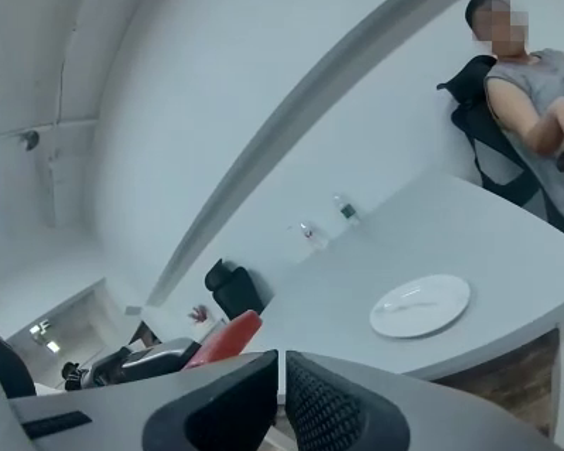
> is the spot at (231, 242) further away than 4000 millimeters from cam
no
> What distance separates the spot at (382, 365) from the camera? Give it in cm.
24.0 centimeters
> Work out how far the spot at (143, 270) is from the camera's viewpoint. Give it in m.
2.033 meters
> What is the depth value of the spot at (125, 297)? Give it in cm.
225.1 centimeters
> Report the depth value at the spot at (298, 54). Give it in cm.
89.0 centimeters
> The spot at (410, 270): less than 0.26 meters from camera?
no
